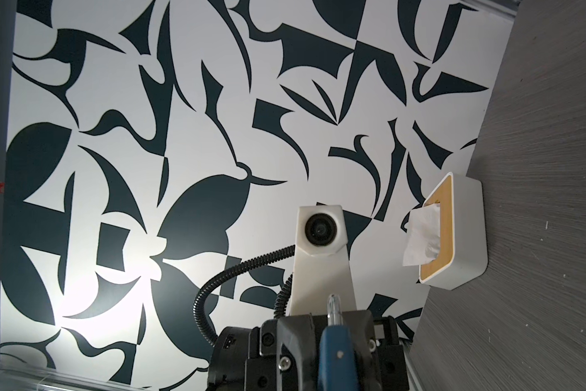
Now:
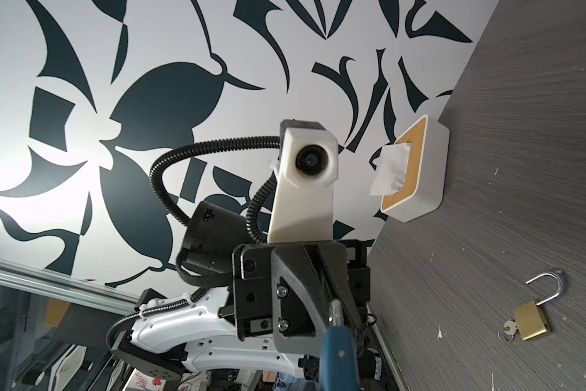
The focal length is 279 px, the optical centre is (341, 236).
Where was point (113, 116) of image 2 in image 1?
[159, 234]
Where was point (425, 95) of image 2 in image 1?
[447, 150]
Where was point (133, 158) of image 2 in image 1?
[177, 267]
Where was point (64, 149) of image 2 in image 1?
[122, 269]
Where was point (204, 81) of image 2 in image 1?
[232, 187]
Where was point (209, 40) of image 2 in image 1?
[233, 152]
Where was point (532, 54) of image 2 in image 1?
[557, 89]
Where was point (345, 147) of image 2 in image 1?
[373, 218]
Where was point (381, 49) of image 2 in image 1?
[392, 119]
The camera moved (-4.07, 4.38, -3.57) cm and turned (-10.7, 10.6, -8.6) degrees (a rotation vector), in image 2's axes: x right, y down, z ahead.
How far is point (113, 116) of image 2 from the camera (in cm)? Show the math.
Match in image 1: (159, 234)
Lens distortion: small, but non-square pixels can throw off triangulation
Estimated depth ≈ 55.6 cm
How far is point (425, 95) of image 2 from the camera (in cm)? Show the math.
Match in image 1: (447, 150)
Lens distortion: small, but non-square pixels can throw off triangulation
Estimated depth ≈ 67.3 cm
